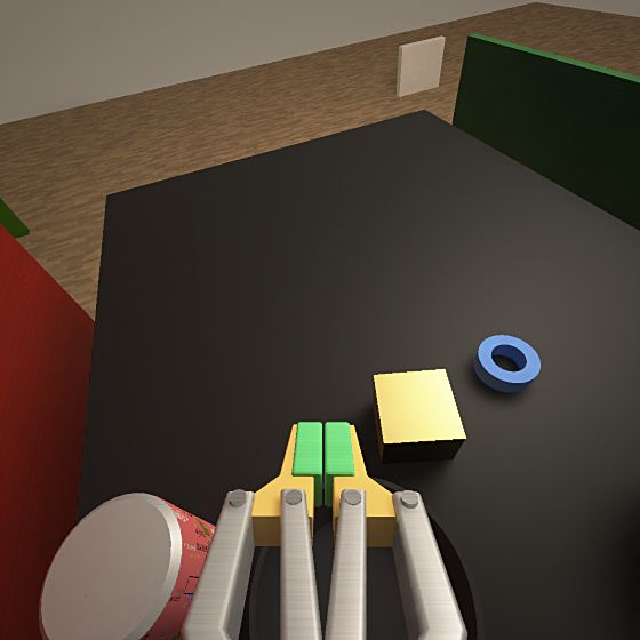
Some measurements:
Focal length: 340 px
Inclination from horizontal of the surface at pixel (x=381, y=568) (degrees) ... 0 deg
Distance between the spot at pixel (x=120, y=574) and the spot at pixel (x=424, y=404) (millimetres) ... 225mm
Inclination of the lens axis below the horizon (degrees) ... 50 deg
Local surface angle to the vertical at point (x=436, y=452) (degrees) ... 0 deg
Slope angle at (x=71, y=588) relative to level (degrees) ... 0 deg
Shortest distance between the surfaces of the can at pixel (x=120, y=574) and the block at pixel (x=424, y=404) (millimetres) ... 138mm
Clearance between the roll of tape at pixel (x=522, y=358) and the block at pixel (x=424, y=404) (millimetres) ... 50mm
